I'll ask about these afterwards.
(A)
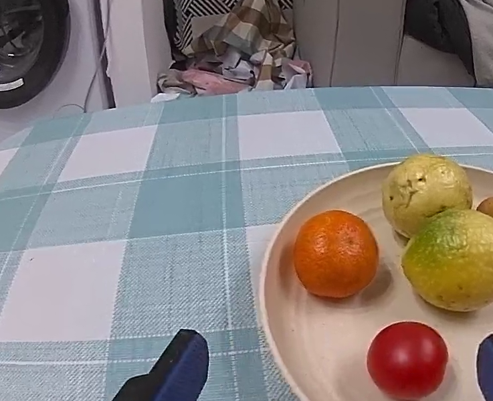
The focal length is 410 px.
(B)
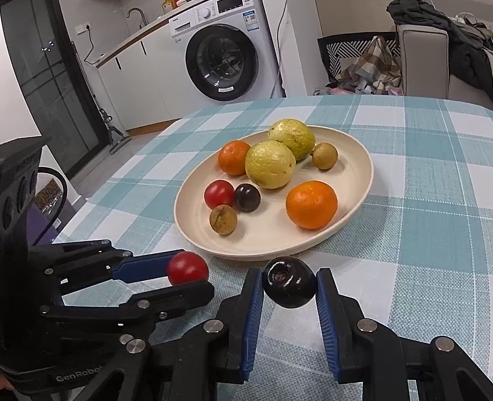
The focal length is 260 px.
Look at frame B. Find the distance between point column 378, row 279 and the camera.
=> 16.2 cm.
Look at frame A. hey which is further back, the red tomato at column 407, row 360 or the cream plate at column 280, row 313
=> The cream plate.
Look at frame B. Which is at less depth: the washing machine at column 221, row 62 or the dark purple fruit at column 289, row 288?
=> The dark purple fruit.
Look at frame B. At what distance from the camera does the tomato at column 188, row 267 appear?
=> 17.4 cm.
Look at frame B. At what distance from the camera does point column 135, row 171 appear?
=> 46.4 cm.
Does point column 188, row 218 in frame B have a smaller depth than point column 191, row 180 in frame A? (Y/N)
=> Y.
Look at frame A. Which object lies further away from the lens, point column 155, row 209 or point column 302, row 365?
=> Point column 155, row 209.
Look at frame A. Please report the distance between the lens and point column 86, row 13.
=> 121.1 cm.
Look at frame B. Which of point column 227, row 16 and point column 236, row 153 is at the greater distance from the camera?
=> Point column 227, row 16.
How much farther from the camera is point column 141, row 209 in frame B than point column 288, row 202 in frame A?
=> 4.7 cm.
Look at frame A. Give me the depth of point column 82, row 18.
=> 121.9 cm.
